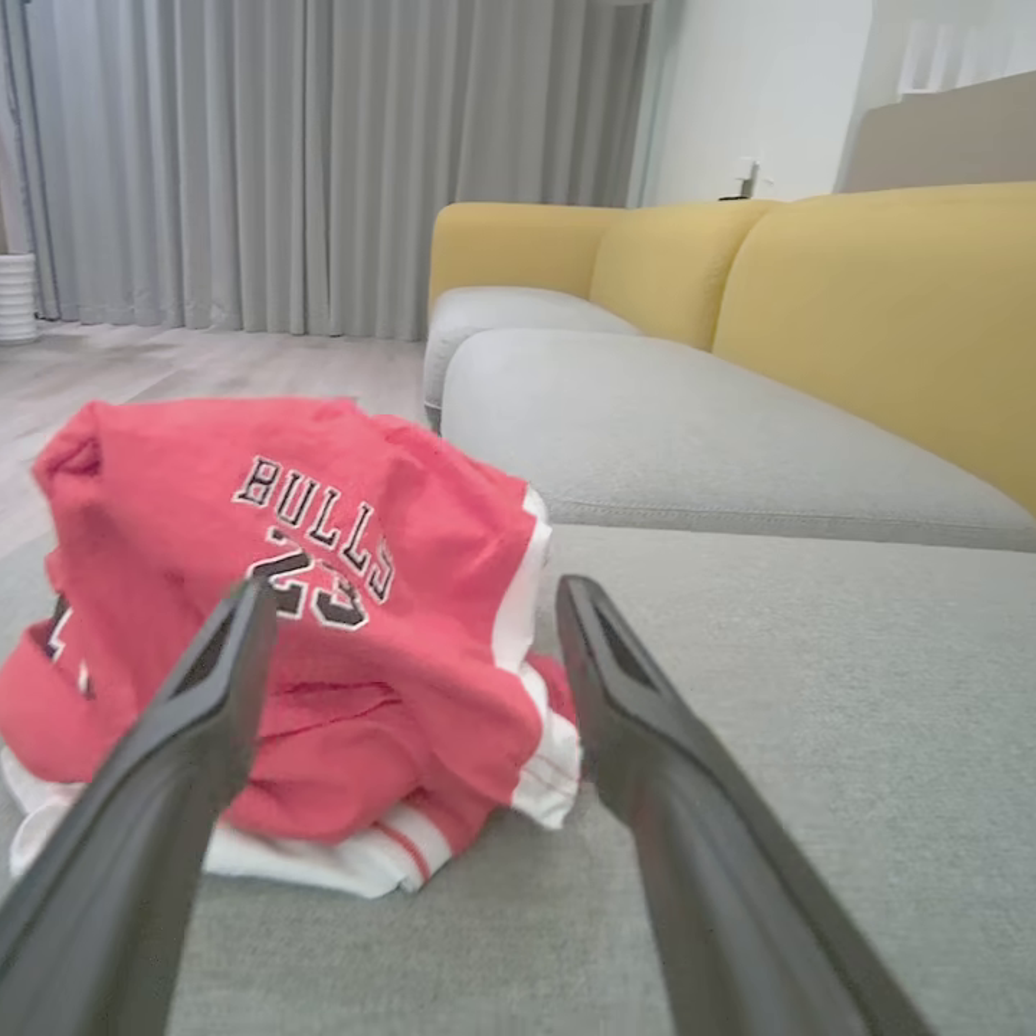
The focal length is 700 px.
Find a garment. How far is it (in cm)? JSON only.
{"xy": [298, 632], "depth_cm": 19.3}
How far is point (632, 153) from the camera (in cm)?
335.7
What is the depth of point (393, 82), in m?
3.243
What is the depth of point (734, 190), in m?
2.244
